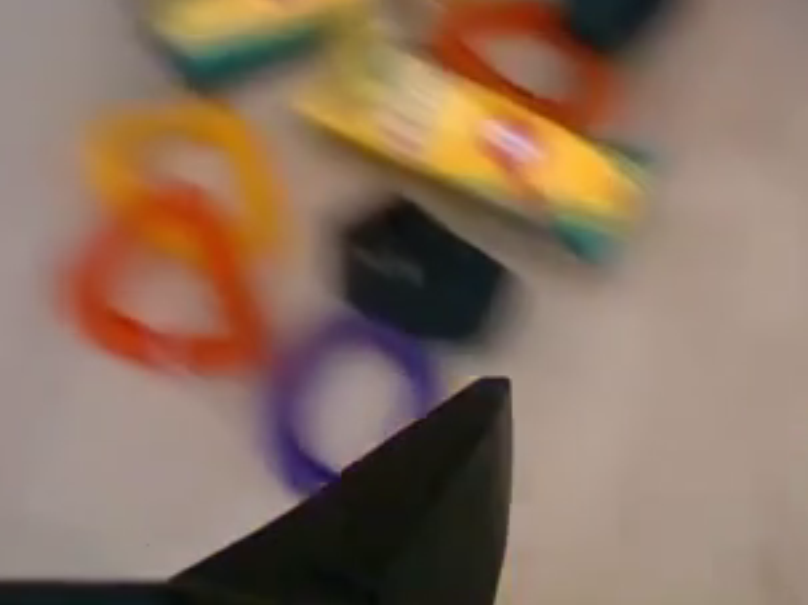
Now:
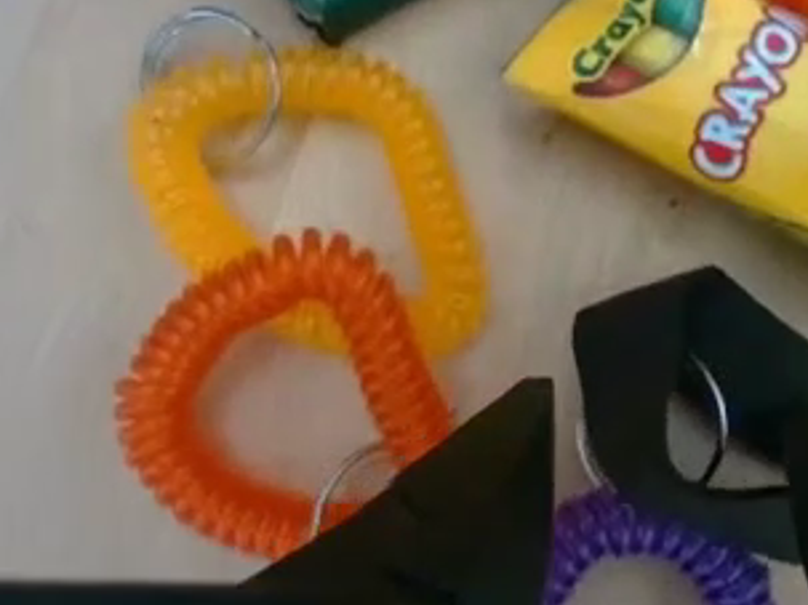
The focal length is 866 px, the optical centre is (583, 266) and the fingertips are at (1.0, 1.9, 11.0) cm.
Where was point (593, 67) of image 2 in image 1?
[340, 102]
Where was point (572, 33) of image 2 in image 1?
[332, 87]
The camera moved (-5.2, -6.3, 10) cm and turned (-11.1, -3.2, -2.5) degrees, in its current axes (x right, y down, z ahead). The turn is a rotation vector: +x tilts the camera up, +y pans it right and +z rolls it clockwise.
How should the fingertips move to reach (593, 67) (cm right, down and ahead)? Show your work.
In image 1: (340, 102)
Lens distortion: small
Without the rotation = (340, 102) rotated by (11.1, 3.2, 2.5) degrees = (390, -87)
Disparity in x = 390 - 593 = -203 px
Pixels from centre = 390 - 583 = -193 px
Depth = (focal length · move right - pixels from centre · move ahead) / disparity = (866 · (-5.2) - (-193) · 10) / (-203) = (-4503.2 - (-1930)) / (-203) = -2573.2 / (-203) = 12.7 cm
Right of the camera = (x - centre x) · depth / focal length = (593 - 583) · 12.7 / 866 = 0.1 cm
Down from the camera = (y - centre y) · depth / focal length = (67 - 266) · 12.7 / 866 = -2.9 cm
From the fingertips = (right, down, depth) - fingertips = (0.1, -2.9, 12.7) - (1.0, 1.9, 11.0) = (-0.9, -4.8, 1.7) cm
Between the fingers? no
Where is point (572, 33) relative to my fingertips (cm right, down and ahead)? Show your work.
In image 1: (332, 87)
Lens distortion: small
Without the rotation = (332, 87) rotated by (11.1, 3.2, 2.5) degrees = (382, -104)
Disparity in x = 382 - 572 = -190 px
Pixels from centre = 382 - 583 = -201 px
Depth = (focal length · move right - pixels from centre · move ahead) / disparity = (866 · (-5.2) - (-201) · 10) / (-190) = (-4503.2 - (-2010)) / (-190) = -2493.2 / (-190) = 13.1 cm
Right of the camera = (x - centre x) · depth / focal length = (572 - 583) · 13.1 / 866 = -0.2 cm
Down from the camera = (y - centre y) · depth / focal length = (33 - 266) · 13.1 / 866 = -3.5 cm
From the fingertips = (right, down, depth) - fingertips = (-0.2, -3.5, 13.1) - (1.0, 1.9, 11.0) = (-1.2, -5.4, 2.1) cm
Between the fingers? no
